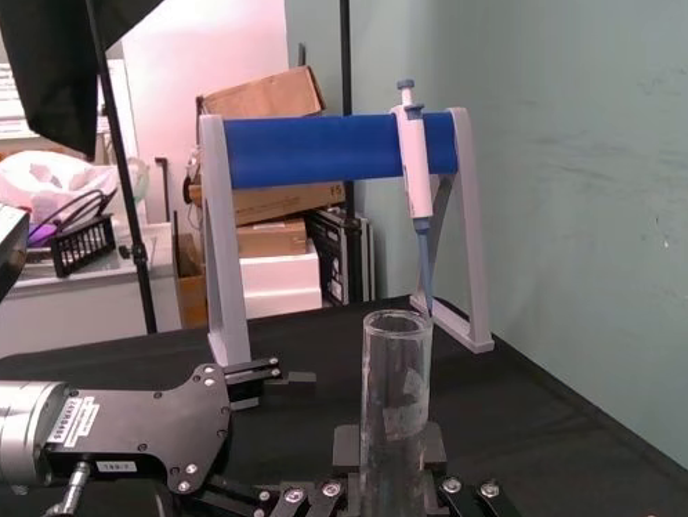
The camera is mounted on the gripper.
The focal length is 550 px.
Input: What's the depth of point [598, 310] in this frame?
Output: 883 mm
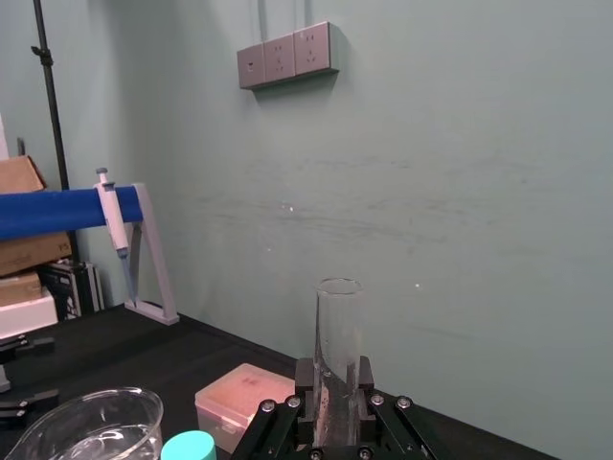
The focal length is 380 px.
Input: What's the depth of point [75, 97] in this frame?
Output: 1547 mm
